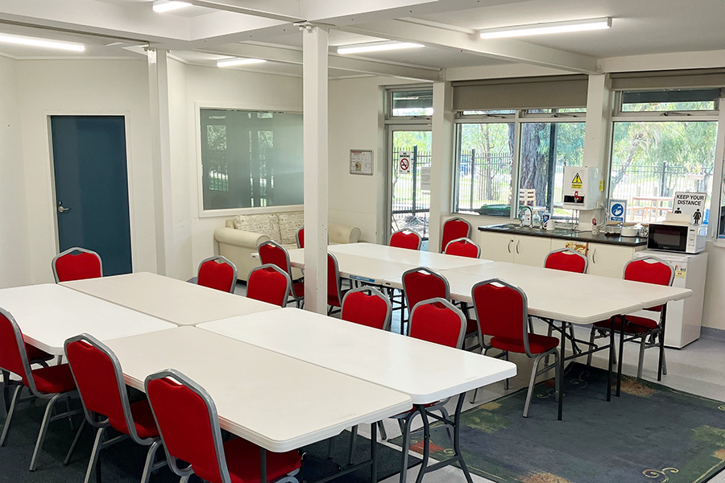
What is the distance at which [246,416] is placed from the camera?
2516 mm

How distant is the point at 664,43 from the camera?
6156 mm

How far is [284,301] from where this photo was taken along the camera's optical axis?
477 centimetres

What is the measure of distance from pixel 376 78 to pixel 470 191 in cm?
208

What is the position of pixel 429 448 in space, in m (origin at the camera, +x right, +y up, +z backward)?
(0.42, -1.28, -4.07)

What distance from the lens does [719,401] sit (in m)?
4.92

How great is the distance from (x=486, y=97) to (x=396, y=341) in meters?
5.58

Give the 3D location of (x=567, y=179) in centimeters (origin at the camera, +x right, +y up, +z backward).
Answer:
(230, 69, -739)

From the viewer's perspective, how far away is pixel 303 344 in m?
3.49

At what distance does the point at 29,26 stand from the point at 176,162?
2669 millimetres

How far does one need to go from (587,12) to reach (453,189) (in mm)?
4183

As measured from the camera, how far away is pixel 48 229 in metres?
8.19

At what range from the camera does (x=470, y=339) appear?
6129 millimetres

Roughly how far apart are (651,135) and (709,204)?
962 mm

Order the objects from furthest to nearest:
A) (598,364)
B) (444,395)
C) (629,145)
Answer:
1. (629,145)
2. (598,364)
3. (444,395)

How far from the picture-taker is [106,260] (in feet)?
28.1

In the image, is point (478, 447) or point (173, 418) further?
point (478, 447)

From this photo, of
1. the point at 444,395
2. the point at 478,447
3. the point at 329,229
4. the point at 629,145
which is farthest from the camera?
the point at 329,229

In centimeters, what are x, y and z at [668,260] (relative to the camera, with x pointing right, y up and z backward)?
(291, -18, -627)

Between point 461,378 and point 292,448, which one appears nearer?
point 292,448

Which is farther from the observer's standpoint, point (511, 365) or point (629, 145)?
point (629, 145)

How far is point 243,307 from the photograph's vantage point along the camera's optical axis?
4.34 meters

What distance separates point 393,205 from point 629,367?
4663mm
